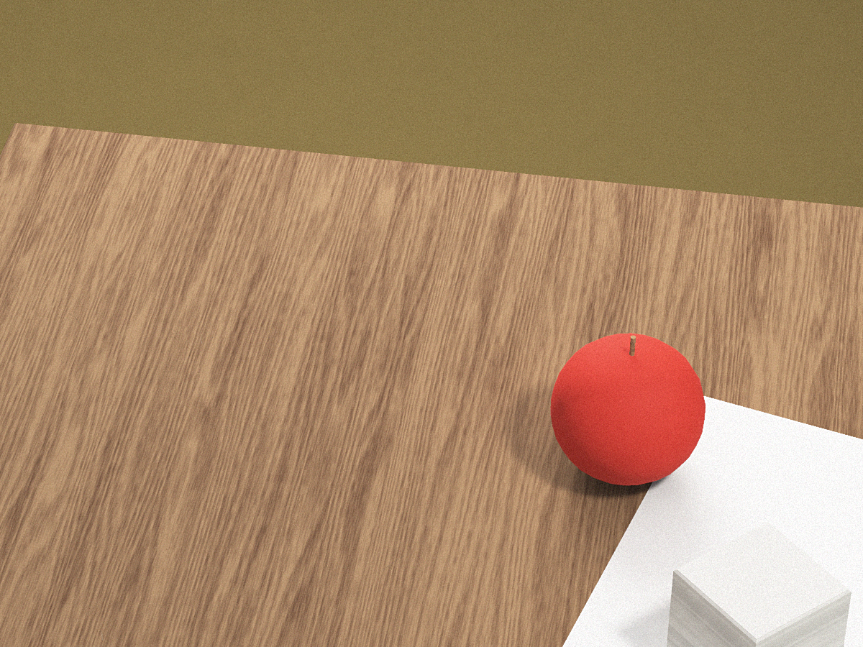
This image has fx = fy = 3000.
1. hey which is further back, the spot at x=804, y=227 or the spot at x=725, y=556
I think the spot at x=804, y=227.
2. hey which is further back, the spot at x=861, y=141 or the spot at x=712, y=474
I think the spot at x=861, y=141.
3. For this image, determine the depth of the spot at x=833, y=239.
Estimated at 156 centimetres.
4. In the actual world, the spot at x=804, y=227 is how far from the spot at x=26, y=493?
Estimated: 44 centimetres.
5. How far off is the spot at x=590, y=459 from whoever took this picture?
That's 138 centimetres.
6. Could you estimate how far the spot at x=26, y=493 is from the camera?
It's roughly 140 centimetres from the lens.
